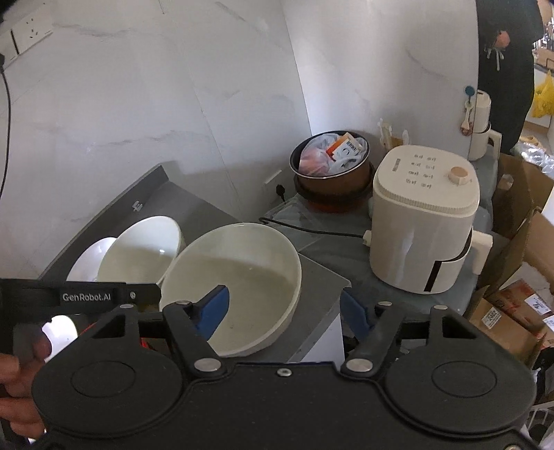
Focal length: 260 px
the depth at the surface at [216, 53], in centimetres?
54 centimetres
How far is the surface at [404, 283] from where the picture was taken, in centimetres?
49 centimetres
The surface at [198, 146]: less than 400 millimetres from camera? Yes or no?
no
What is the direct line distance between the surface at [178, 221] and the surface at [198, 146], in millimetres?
265 millimetres
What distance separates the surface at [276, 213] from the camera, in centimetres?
79 centimetres
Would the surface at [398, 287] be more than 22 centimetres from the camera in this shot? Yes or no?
yes
